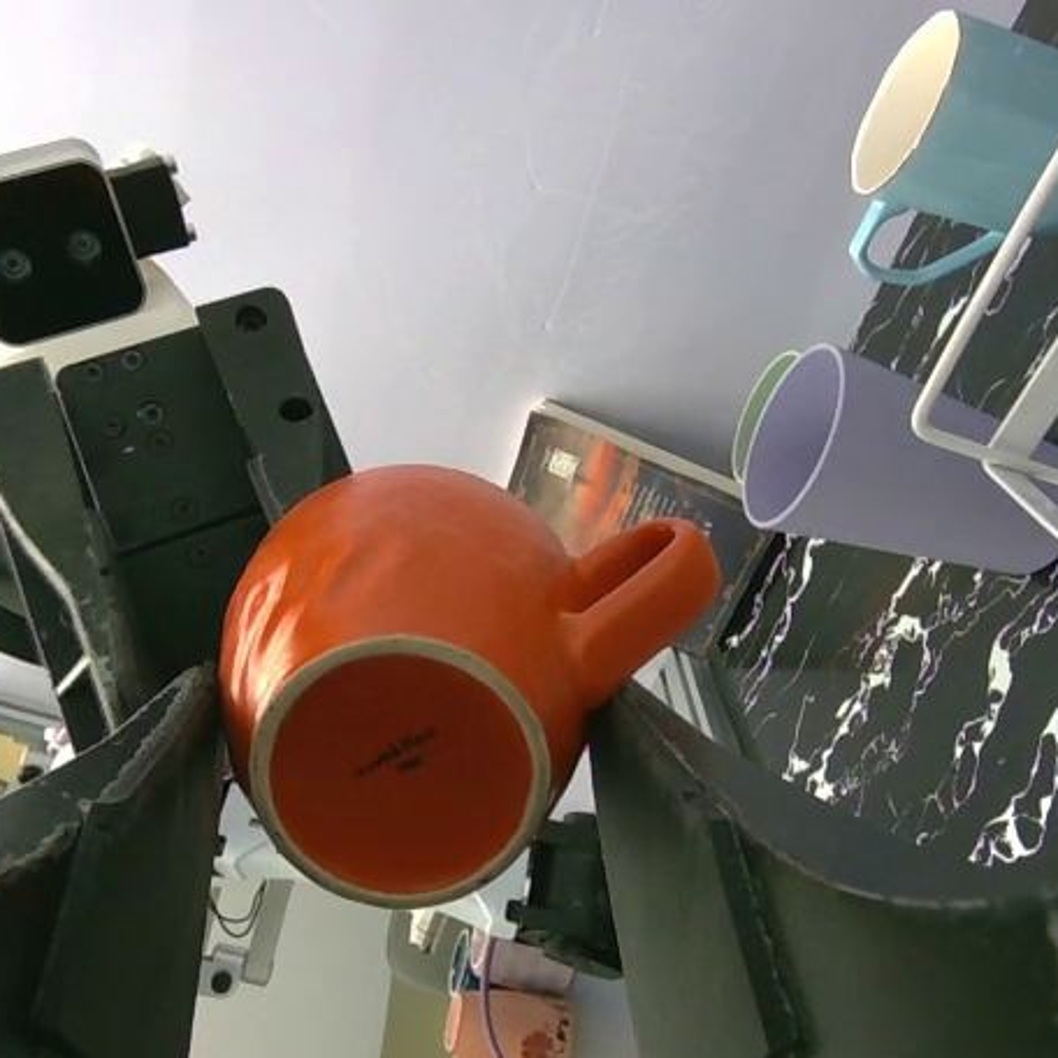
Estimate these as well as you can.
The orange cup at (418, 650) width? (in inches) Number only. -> 2.2
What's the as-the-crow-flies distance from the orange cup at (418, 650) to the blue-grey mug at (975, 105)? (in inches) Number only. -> 17.0
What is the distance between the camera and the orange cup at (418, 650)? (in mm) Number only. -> 111
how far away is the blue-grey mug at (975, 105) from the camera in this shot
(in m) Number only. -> 0.396
